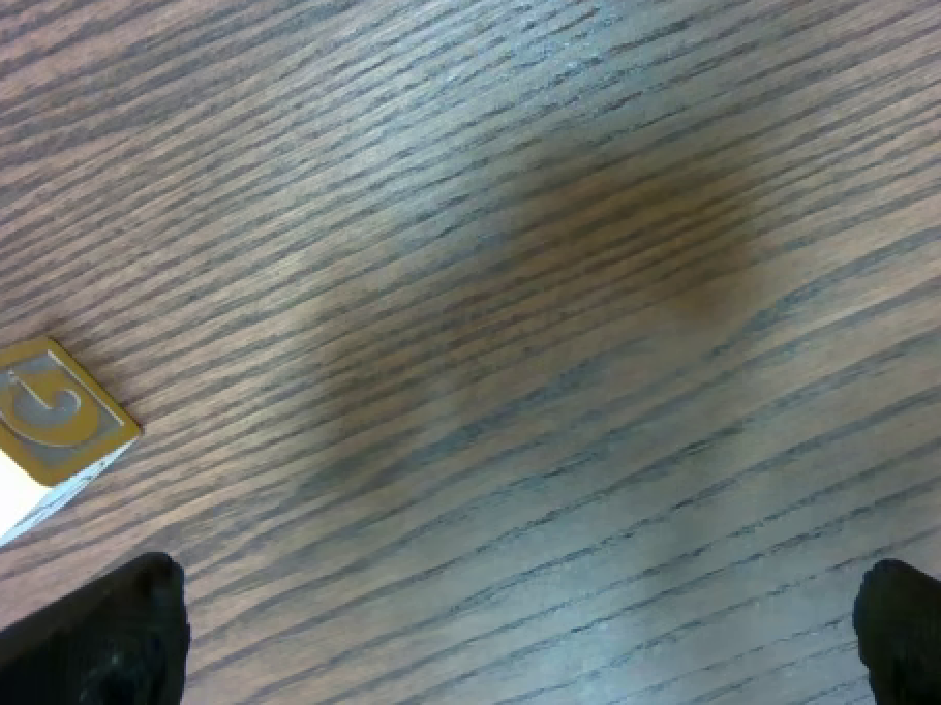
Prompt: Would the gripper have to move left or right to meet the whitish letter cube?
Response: left

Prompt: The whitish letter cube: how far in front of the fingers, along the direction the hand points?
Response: 1.3in

